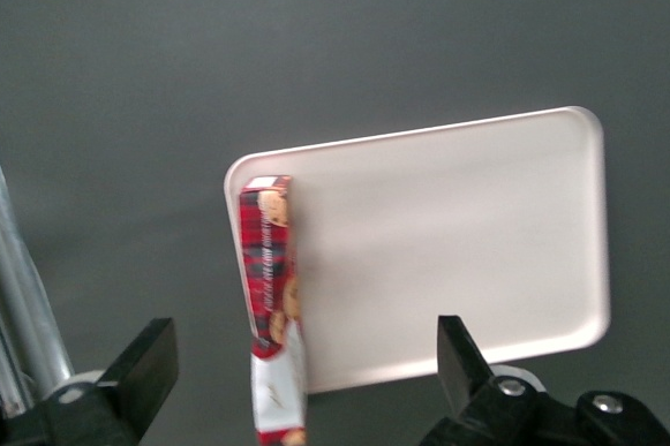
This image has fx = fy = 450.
Question: Would the metal frame post at x=10, y=274 remain out ahead of the end effector after it moves 0.1 m forward?
Answer: yes

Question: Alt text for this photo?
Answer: A red and white cookie box lies across the left edge of a pale tray on a dark grey surface, with black gripper fingers below.

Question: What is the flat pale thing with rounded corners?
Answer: A tray

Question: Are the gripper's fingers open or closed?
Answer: Open

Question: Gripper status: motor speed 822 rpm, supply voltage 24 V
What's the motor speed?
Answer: 822 rpm

